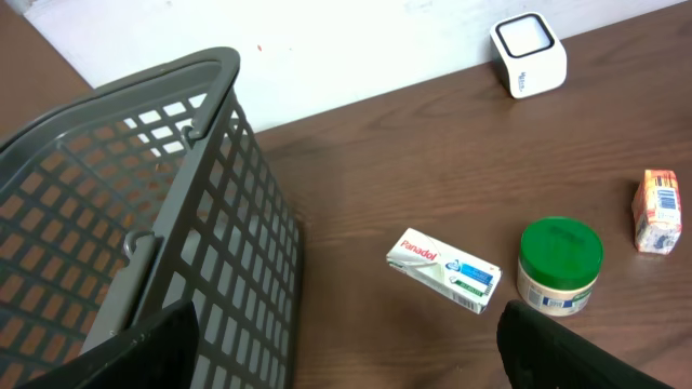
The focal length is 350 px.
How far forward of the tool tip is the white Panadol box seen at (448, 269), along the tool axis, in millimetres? Estimated 241 millimetres.
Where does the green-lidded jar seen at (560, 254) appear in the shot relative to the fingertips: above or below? In the shot, the green-lidded jar seen at (560, 254) is above the fingertips.
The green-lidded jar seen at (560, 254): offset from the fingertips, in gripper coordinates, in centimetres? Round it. The hand-frame displacement from the fingertips to the green-lidded jar seen at (560, 254) is 19 centimetres to the right, 11 centimetres down and 18 centimetres forward.
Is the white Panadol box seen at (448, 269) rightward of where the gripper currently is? yes
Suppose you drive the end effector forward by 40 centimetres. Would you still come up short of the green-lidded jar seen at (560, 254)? no
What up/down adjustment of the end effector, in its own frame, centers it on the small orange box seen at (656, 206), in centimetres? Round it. The up/down move of the end effector in its own frame that lines it up with the small orange box seen at (656, 206) is 9 centimetres down.
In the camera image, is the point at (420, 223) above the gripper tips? Yes.
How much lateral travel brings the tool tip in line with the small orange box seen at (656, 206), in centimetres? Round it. For the small orange box seen at (656, 206): 30 centimetres to the right.
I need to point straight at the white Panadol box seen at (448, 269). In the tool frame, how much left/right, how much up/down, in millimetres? The sideways and vertical offset from the gripper's axis to the white Panadol box seen at (448, 269) is 110 millimetres to the right and 173 millimetres down.
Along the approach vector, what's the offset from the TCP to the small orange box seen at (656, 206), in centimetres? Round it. 23 centimetres along the approach axis.
